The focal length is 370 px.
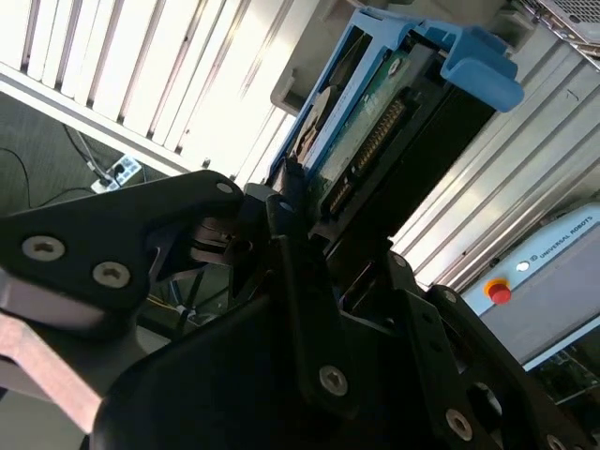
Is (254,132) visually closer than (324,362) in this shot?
No

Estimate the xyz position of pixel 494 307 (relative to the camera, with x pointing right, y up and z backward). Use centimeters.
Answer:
(30.6, -13.0, -57.5)

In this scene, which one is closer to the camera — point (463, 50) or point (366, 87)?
point (463, 50)

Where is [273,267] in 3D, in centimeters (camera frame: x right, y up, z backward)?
(-0.6, -1.1, -9.3)

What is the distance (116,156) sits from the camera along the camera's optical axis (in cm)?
140.3

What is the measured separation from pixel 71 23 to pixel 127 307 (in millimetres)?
485

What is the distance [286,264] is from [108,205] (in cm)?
4.2

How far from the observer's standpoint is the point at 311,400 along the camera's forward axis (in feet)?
0.195

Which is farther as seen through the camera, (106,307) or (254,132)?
(254,132)

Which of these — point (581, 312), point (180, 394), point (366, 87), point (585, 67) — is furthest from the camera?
point (581, 312)

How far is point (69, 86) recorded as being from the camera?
1.491 feet

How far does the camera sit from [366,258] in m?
0.127

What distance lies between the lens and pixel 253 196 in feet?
0.387

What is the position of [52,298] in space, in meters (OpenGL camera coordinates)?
(-0.041, -0.013, -0.061)

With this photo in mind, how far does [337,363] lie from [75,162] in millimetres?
1634

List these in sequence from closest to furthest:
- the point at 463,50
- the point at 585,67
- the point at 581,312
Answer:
1. the point at 463,50
2. the point at 585,67
3. the point at 581,312

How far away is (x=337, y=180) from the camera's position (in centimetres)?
12.5

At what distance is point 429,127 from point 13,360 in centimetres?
11.2

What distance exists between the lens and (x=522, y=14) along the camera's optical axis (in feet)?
1.232

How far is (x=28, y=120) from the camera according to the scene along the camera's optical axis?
1.355 m

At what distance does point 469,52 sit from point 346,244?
0.065m

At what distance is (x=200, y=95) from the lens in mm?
457

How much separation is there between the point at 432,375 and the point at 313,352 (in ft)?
0.092
